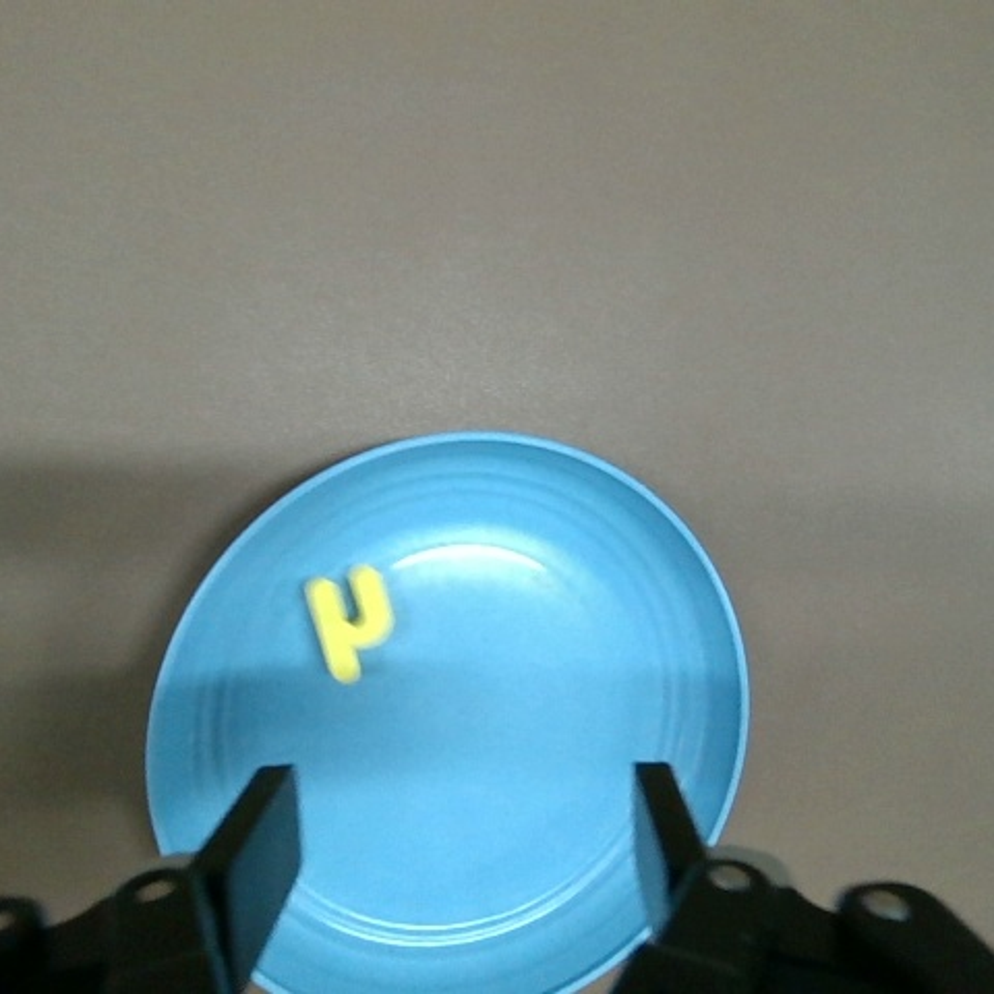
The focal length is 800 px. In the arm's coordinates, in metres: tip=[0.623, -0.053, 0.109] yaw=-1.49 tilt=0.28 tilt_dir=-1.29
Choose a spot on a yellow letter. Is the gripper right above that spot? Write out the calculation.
Yellow letter: at (351, 626)
Where the gripper would land: (394, 658)
Offset right in the picture ≈ -0.015 m
Offset up in the picture ≈ 0.013 m
Picture right, in the arm's axes = (cos(yaw), sin(yaw)) = (cos(-1.49), sin(-1.49)) = (0.081, -0.997)
Picture up, in the arm's axes = (-sin(yaw), cos(yaw)) = (0.997, 0.081)
Move = offset right × picture right + offset up × picture up = -0.015 × (0.081, -0.997) + 0.013 × (0.997, 0.081) = (0.012, 0.016) m
Target = tip + move = (0.623, -0.053) + (0.012, 0.016) = (0.635, -0.037) m
Length of the move = √(0.012² + 0.016²) = 0.02000 m
Lined up (within 0.02 m)? 0.02000 ≥ 0.02, so no
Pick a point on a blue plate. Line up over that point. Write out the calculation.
Blue plate: at (535, 684)
Where the gripper would land: (394, 658)
Offset right in the picture ≈ 0.049 m
Offset up in the picture ≈ -0.014 m
Picture right, in the arm's axes = (cos(yaw), sin(yaw)) = (cos(-1.49), sin(-1.49)) = (0.081, -0.997)
Picture up, in the arm's axes = (-sin(yaw), cos(yaw)) = (0.997, 0.081)
Move = offset right × picture right + offset up × picture up = 0.049 × (0.081, -0.997) + (-0.014) × (0.997, 0.081) = (-0.010, -0.050) m
Target = tip + move = (0.623, -0.053) + (-0.010, -0.050) = (0.613, -0.103) m
Length of the move = √((-0.010)² + (-0.050)²) = 0.051 m
Lined up already (within 0.02 m)? 0.051 ≥ 0.02, so no
